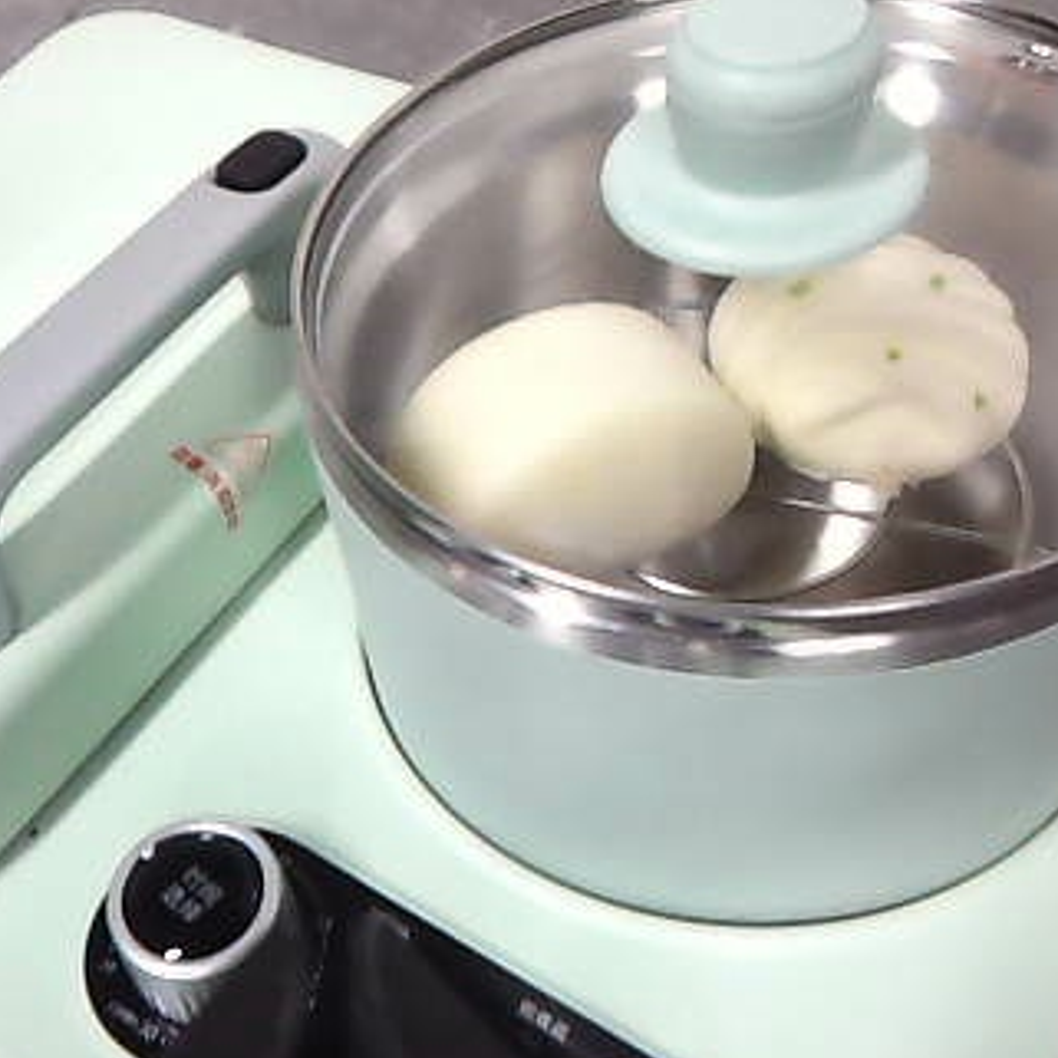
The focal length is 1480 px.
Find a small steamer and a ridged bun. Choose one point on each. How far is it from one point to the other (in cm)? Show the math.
Small steamer: at (792, 726), depth ~ 21.9 cm
Ridged bun: at (871, 357), depth ~ 26.5 cm
Offset across the image ~ 6.8 cm
Depth offset = 26.5 - 21.9 = 4.6 cm
Total distance = sqrt(offset across the image**2 + depth offset**2) = sqrt(6.8**2 + 4.6**2) = 8.2 cm
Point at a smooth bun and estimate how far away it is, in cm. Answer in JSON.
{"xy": [575, 436], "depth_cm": 25.8}
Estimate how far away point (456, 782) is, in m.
0.283
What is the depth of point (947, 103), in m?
0.272
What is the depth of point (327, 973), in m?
0.273
